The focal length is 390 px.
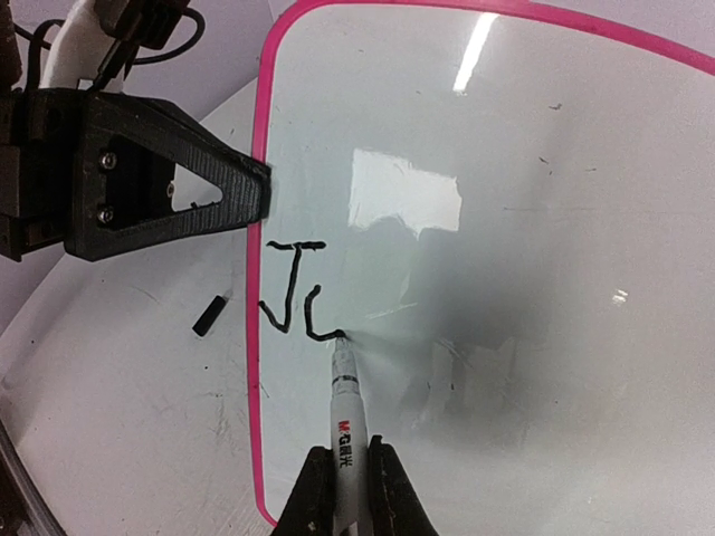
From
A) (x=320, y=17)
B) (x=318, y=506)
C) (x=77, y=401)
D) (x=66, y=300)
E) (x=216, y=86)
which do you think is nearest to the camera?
(x=318, y=506)

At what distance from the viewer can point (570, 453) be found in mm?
134

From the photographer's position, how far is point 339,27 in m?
0.106

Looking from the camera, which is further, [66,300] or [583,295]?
[66,300]

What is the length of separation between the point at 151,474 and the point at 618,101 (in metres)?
0.382

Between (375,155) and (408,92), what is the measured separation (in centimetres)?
2.3

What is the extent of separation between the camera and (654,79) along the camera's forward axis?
0.270ft

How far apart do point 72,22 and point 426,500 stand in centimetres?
26.7

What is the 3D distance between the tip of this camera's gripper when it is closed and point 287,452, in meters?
0.099

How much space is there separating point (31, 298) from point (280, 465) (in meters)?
0.479

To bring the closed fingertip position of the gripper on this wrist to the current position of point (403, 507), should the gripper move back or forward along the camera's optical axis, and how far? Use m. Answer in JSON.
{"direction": "back", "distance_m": 0.031}

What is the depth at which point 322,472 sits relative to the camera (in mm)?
75

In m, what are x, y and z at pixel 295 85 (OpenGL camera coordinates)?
(-0.018, 0.061, -0.117)

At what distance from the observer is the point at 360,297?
5.40 inches

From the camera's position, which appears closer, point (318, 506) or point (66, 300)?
point (318, 506)

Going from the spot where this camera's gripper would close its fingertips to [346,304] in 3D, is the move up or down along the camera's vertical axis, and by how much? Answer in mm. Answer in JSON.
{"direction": "up", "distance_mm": 39}

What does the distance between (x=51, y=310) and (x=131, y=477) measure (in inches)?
10.50

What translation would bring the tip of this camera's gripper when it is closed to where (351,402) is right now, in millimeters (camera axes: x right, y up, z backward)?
(-2, 14, -10)

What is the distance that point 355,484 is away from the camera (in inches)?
2.90

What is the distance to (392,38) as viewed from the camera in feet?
0.339

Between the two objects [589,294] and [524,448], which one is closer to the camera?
[589,294]

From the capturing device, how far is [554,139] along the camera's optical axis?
0.100 metres

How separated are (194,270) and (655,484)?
16.82 inches

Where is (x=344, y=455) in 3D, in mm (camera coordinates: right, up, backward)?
(-1, -44, -84)

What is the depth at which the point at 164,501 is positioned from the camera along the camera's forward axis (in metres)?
0.253

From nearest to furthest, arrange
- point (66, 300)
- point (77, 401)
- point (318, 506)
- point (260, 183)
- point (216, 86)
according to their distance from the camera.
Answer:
point (318, 506) → point (260, 183) → point (77, 401) → point (66, 300) → point (216, 86)

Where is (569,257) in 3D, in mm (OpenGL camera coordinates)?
(71, 4, -111)
